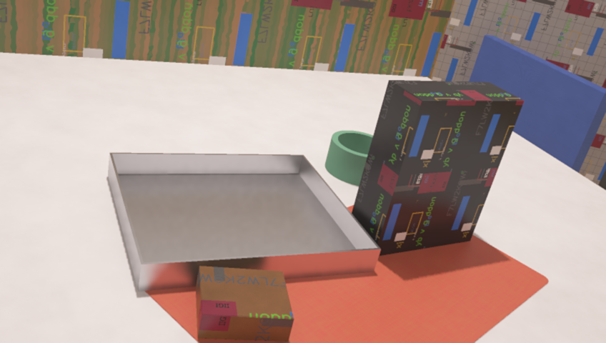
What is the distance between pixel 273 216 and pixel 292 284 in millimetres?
132

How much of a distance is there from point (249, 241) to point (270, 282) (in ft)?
0.37

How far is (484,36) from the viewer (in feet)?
8.97

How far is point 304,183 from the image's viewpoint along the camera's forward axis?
0.88 metres

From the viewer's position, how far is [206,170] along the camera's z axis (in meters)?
0.85

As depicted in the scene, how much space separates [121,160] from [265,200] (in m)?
0.19

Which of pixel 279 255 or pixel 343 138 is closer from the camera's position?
pixel 279 255

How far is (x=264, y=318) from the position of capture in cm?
57.2

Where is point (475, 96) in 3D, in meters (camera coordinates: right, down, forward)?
(0.200, -0.087, 0.723)

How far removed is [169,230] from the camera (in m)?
0.71

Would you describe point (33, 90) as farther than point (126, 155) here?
Yes

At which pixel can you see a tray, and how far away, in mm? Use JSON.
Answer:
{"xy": [232, 217], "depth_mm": 762}

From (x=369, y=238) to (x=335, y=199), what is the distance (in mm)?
93

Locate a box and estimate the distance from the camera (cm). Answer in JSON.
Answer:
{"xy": [433, 161], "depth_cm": 72.2}

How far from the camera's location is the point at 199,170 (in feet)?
2.76

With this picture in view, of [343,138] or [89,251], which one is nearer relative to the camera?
[89,251]

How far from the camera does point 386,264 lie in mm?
745

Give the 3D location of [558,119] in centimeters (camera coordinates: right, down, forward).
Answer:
(98.4, -19.9, 240.0)

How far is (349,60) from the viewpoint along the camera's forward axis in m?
1.42
